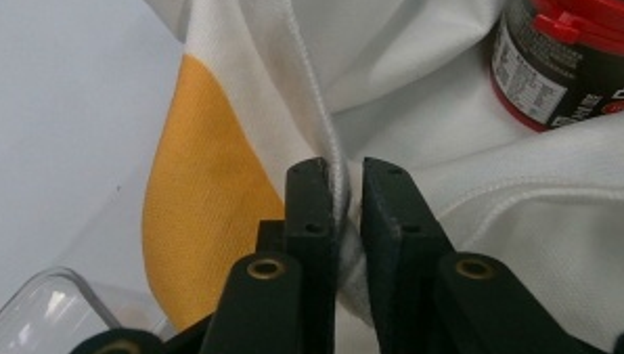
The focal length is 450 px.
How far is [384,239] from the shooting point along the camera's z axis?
0.274 ft

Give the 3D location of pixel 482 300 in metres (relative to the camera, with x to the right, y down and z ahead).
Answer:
(0.024, 0.017, 0.064)

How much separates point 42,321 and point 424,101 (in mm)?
185

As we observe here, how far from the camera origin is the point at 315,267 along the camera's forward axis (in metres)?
0.08

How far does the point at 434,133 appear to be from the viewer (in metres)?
0.18

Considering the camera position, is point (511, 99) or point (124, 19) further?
point (124, 19)

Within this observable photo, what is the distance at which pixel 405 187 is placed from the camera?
93 mm

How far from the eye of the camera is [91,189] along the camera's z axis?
206 millimetres

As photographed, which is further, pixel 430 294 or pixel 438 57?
pixel 438 57

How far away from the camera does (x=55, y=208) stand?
0.676 feet

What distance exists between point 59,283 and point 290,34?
16.1 cm

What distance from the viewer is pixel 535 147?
137 millimetres

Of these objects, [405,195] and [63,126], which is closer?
[405,195]

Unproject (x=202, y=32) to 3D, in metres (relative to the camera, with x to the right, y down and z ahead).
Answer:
(-0.027, -0.035, 0.108)

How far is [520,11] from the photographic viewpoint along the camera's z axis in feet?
0.46

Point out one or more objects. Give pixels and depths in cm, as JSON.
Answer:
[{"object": "jar", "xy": [618, 15], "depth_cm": 11.3}]

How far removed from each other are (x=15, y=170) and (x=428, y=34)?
203 millimetres

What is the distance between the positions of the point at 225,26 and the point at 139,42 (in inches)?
5.64
